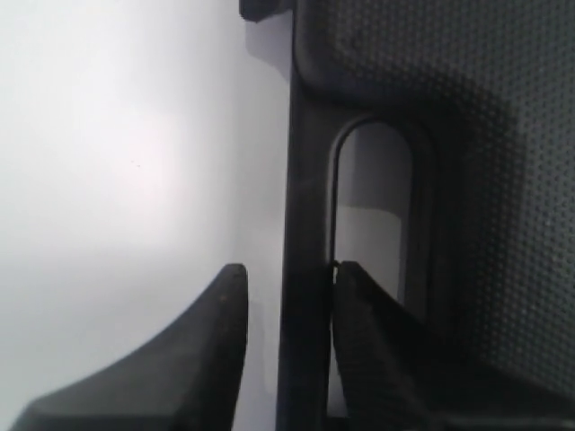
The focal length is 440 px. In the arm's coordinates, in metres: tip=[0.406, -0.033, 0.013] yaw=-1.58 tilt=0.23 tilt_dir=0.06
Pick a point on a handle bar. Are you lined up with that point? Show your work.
Handle bar: pixel (305, 180)
Where the gripper would land: (291, 312)
Offset right in the picture ≈ 0.003 m
Offset up in the picture ≈ 0.036 m
Picture right, in the arm's axes = (cos(yaw), sin(yaw)) = (cos(-1.58), sin(-1.58)) = (-0.009, -1.000)
Picture up, in the arm's axes = (-sin(yaw), cos(yaw)) = (1.000, -0.009)
Move = offset right × picture right + offset up × picture up = 0.003 × (-0.009, -1.000) + 0.036 × (1.000, -0.009) = (0.036, -0.003) m
Target = tip + move = (0.406, -0.033) + (0.036, -0.003) = (0.442, -0.036) m
Length of the move = √(0.036² + (-0.003)²) = 0.036 m
Lined up (within 0.02 m)? 0.036 ≥ 0.02, so no
